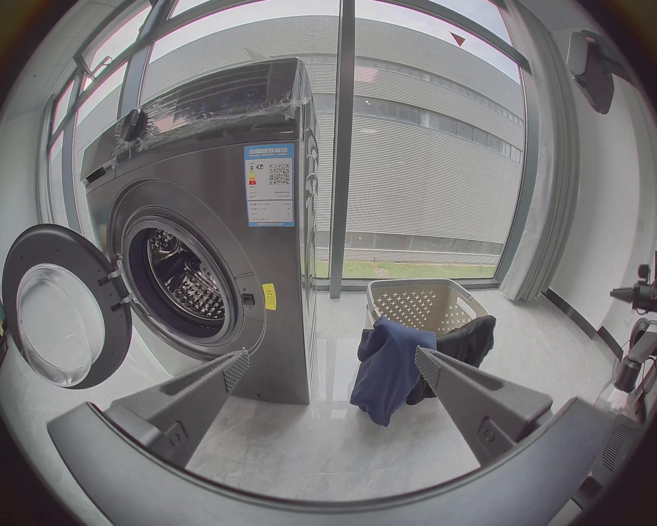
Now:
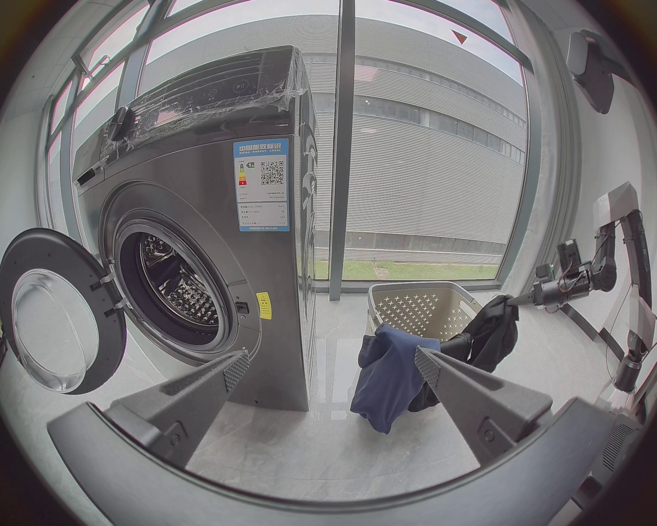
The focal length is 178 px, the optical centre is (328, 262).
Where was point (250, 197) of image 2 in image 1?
[259, 196]
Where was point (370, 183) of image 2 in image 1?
[368, 183]
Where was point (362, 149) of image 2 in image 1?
[361, 150]
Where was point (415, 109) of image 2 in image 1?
[415, 110]
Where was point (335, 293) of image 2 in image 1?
[336, 291]
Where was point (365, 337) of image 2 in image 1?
[364, 331]
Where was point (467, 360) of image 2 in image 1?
[465, 357]
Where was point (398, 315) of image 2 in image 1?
[397, 311]
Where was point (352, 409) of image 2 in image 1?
[352, 401]
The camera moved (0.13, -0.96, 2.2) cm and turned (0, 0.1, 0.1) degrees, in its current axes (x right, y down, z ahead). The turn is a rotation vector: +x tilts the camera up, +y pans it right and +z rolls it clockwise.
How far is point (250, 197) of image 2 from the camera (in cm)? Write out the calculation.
Match in image 1: (259, 196)
Lens distortion: small
Corrected for the turn = (259, 196) rotated by (0, -0.1, -0.1) degrees = (259, 196)
Disparity in x = 259 - 250 = 9 px, too small to triangulate
Depth ~ 19.7 cm
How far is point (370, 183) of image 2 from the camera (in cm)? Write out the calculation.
Match in image 1: (368, 183)
Lens distortion: small
Corrected for the turn = (368, 183) rotated by (0, -0.1, -0.1) degrees = (368, 183)
Disparity in x = 368 - 370 = -2 px, too small to triangulate
Depth ~ 89.9 cm
